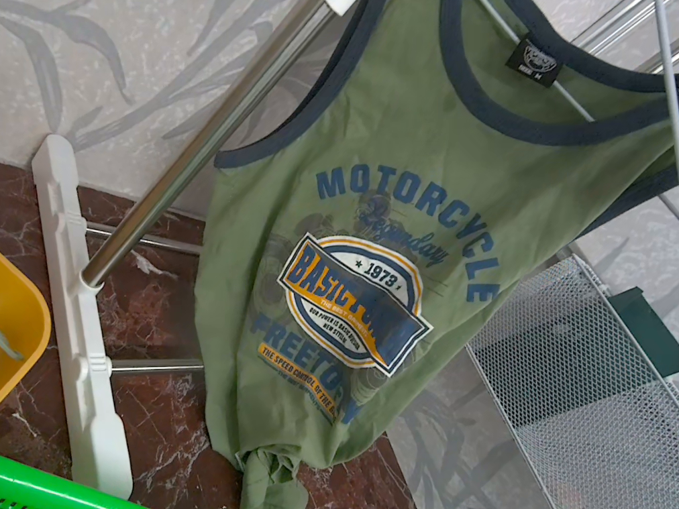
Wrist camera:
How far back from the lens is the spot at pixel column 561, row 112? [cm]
43.4

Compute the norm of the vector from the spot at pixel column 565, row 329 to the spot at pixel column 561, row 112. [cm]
32.1

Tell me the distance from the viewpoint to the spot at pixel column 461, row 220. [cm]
45.9

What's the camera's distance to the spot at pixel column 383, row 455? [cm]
75.4

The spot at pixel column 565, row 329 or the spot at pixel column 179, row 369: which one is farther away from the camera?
spot at pixel column 565, row 329

